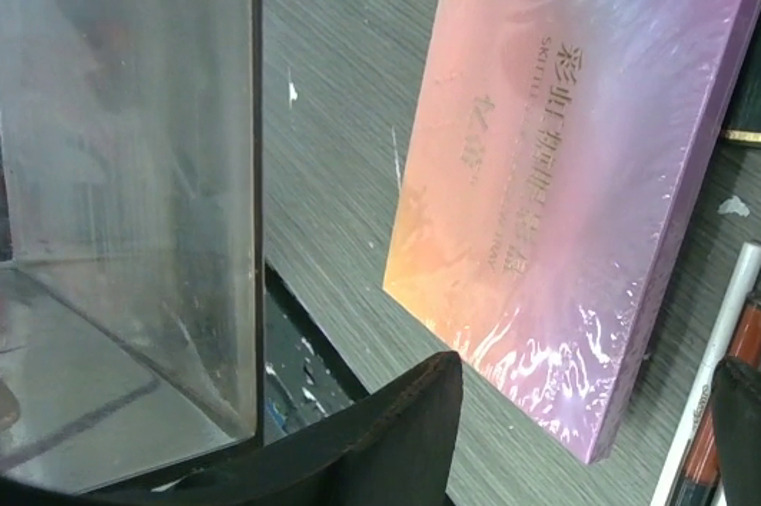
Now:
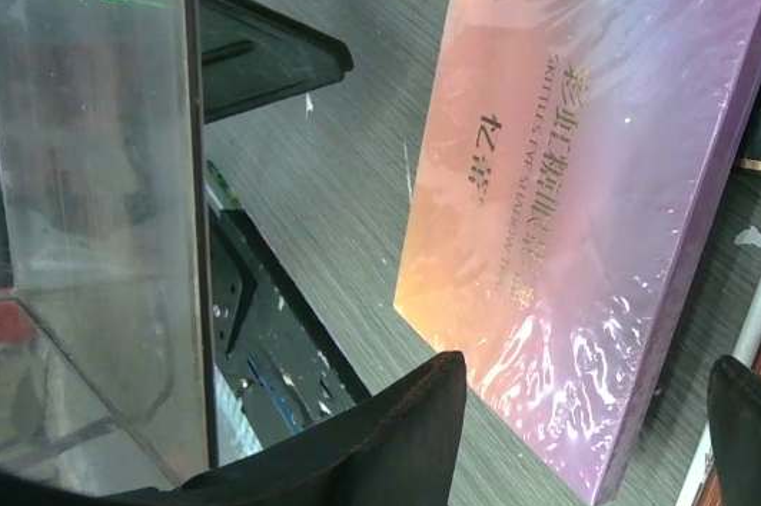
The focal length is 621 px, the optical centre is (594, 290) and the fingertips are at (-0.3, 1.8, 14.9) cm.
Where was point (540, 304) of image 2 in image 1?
[533, 274]
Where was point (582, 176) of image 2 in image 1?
[576, 150]
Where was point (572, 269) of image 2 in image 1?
[567, 237]
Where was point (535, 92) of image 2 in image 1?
[529, 72]
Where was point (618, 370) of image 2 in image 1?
[612, 330]
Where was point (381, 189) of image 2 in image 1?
[368, 174]
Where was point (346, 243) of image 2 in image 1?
[332, 229]
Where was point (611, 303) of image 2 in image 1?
[604, 268]
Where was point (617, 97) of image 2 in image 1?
[609, 75]
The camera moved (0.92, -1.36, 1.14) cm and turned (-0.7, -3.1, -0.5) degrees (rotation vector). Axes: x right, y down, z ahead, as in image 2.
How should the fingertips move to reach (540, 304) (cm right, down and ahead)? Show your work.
Match in image 1: (533, 274)
Lens distortion: small
With the camera's turn undone = (533, 274) rotated by (0.7, 3.1, 0.5) degrees = (567, 266)
Parallax in y = 266 − 304 = -38 px
Pixels from centre = 266 − 290 = -24 px
Depth = (focal length × move down − pixels from centre × move ahead) ÷ parallax = (621 × (-1.36) − (-24) × 1.14) ÷ (-38) = (-844.56 − (-27.36)) ÷ (-38) = -817.2 ÷ (-38) = 21.5 cm
Right of the camera = (x − centre x) × depth ÷ focal length = (540 − 594) × 21.5 ÷ 621 = -1.9 cm
Down from the camera = (y − centre y) × depth ÷ focal length = (304 − 290) × 21.5 ÷ 621 = 0.5 cm
From the fingertips = (right, down, depth) − fingertips = (-1.9, 0.5, 21.5) − (-0.3, 1.8, 14.9) = (-1.6, -1.3, 6.6) cm
Would closing now pinch that exact spot? no
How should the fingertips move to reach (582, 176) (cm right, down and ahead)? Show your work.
Match in image 1: (576, 150)
Lens distortion: small
With the camera's turn undone = (576, 150) rotated by (0.7, 3.1, 0.5) degrees = (611, 142)
Parallax in y = 142 − 176 = -34 px
Pixels from centre = 142 − 290 = -148 px
Depth = (focal length × move down − pixels from centre × move ahead) ÷ parallax = (621 × (-1.36) − (-148) × 1.14) ÷ (-34) = (-844.56 − (-168.72)) ÷ (-34) = -675.84 ÷ (-34) = 19.9 cm
Right of the camera = (x − centre x) × depth ÷ focal length = (582 − 594) × 19.9 ÷ 621 = -0.4 cm
Down from the camera = (y − centre y) × depth ÷ focal length = (176 − 290) × 19.9 ÷ 621 = -3.7 cm
From the fingertips = (right, down, depth) − fingertips = (-0.4, -3.7, 19.9) − (-0.3, 1.8, 14.9) = (-0.1, -5.5, 5.0) cm
Would closing now pinch that exact spot? no
